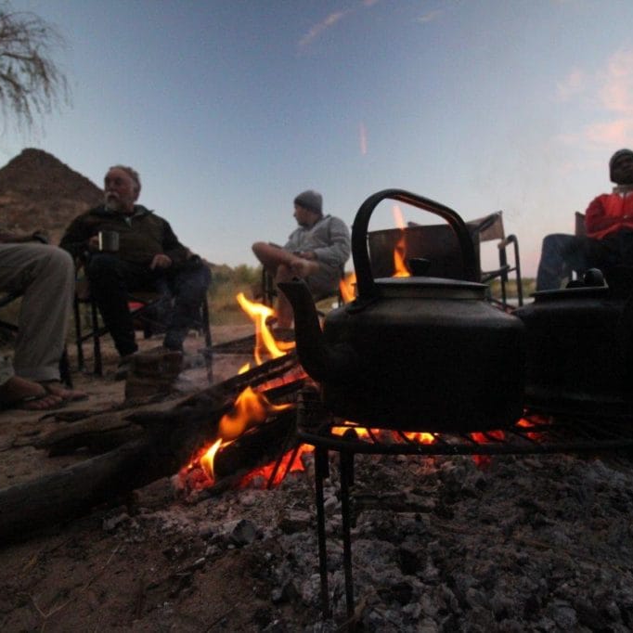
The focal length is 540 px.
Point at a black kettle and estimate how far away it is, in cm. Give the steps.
Pixel: (414, 343)
Endpoints: (278, 284), (523, 396)
Size in pixels = √((523 − 278)² + (396 − 284)²) = 269 px
True size ≈ 36.7 cm
Depth = focal length × true size / size in pixels = 540 × 36.7 / 269 = 73.7 cm
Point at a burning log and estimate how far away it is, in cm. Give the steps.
Pixel: (256, 445)
Endpoints: (213, 472), (294, 421)
Size in pixels = √((294 − 213)² + (472 − 421)²) = 96 px
True size ≈ 20.3 cm
Depth = focal length × true size / size in pixels = 540 × 20.3 / 96 = 114.2 cm
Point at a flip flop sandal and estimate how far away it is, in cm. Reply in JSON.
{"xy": [22, 402], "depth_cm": 178.0}
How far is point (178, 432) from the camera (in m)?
1.072
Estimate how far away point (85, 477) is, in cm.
96.7
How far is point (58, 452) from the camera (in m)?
1.275
